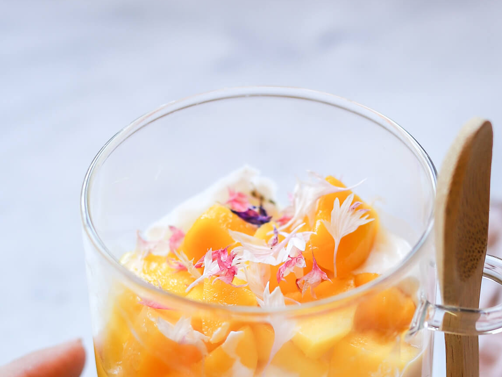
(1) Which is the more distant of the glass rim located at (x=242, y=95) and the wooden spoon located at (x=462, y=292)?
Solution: The glass rim.
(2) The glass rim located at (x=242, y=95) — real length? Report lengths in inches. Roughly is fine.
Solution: About 3 in.
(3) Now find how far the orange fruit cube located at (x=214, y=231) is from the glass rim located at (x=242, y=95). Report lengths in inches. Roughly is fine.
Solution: About 2 in.
